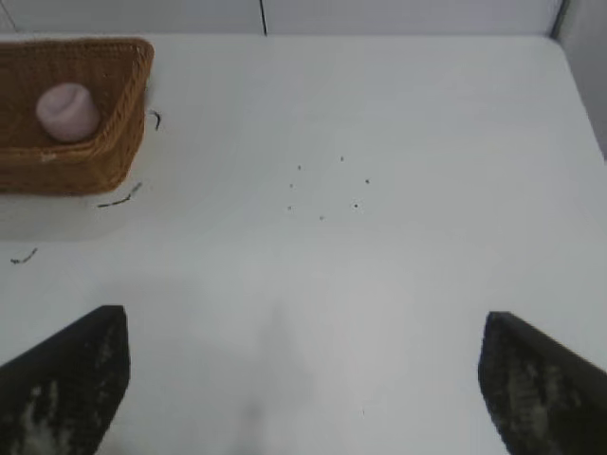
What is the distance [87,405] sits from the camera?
0.329 ft

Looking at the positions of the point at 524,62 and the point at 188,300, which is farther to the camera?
the point at 524,62

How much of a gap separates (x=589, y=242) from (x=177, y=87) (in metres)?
0.493

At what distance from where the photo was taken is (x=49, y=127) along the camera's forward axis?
51.8cm

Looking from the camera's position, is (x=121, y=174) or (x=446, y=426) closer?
(x=446, y=426)

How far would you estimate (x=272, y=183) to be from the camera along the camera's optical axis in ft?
1.654

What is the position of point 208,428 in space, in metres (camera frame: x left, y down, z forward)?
(0.069, 0.149, 0.345)

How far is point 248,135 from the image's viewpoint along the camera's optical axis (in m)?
0.556

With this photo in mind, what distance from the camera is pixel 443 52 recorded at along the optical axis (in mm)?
647

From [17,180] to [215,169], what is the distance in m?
0.189

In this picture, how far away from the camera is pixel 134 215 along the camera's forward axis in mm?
484

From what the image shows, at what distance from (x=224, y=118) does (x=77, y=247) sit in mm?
222

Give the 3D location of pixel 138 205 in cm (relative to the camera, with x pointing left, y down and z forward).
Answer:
(16.9, -1.2, 49.3)

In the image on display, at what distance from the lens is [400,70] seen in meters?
0.624

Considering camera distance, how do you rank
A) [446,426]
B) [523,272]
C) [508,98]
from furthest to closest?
[508,98], [523,272], [446,426]

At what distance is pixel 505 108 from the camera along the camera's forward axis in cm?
56.5

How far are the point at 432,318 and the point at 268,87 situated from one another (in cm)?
36.2

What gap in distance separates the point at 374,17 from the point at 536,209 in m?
0.350

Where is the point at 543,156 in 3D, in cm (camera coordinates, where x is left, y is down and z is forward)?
(-24.7, -6.3, 51.1)

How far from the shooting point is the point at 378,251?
1.444ft

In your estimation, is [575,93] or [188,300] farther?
[575,93]

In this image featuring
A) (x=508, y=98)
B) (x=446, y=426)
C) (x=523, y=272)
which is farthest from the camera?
(x=508, y=98)

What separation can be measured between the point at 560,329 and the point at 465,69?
362mm
